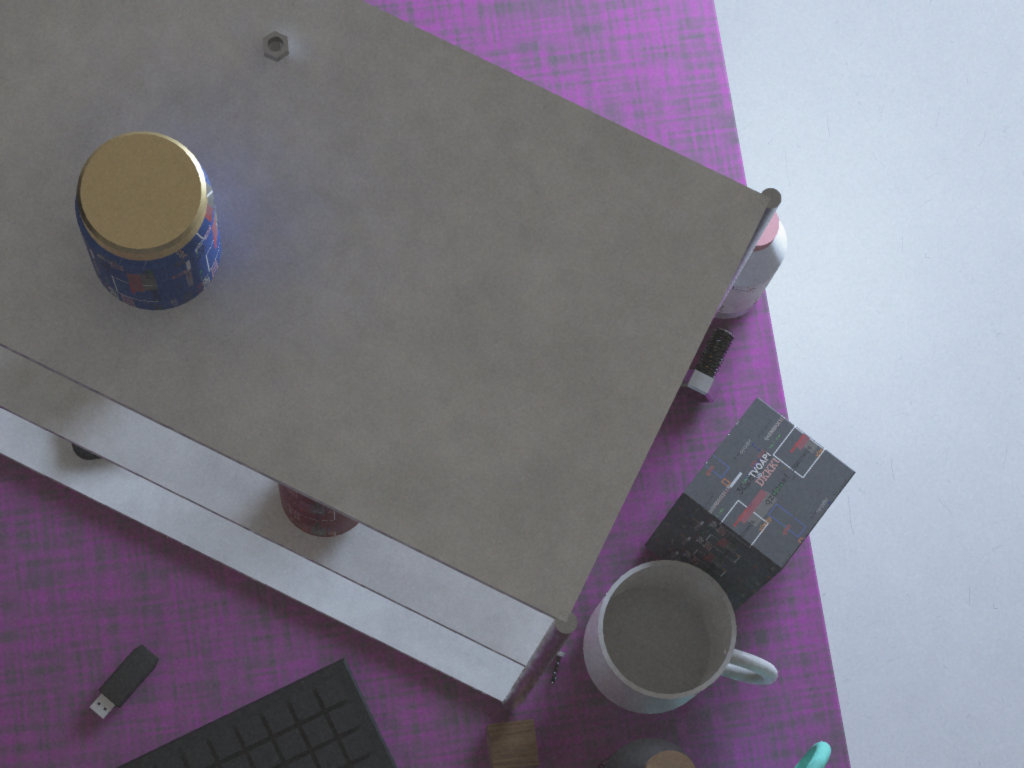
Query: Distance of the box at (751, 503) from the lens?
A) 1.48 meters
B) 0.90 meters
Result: A
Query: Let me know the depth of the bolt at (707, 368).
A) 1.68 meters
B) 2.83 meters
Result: A
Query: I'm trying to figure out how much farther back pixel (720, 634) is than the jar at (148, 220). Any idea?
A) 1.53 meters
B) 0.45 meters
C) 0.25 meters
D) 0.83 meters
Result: B
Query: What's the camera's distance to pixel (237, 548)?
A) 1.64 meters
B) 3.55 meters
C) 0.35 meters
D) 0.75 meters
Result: A
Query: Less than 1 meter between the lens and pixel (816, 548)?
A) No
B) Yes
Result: A
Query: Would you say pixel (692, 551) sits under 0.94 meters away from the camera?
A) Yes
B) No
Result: B
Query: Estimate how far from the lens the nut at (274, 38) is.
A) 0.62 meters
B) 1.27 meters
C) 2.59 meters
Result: B
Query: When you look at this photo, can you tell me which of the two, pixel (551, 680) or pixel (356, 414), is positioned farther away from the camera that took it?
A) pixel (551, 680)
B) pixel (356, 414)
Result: A
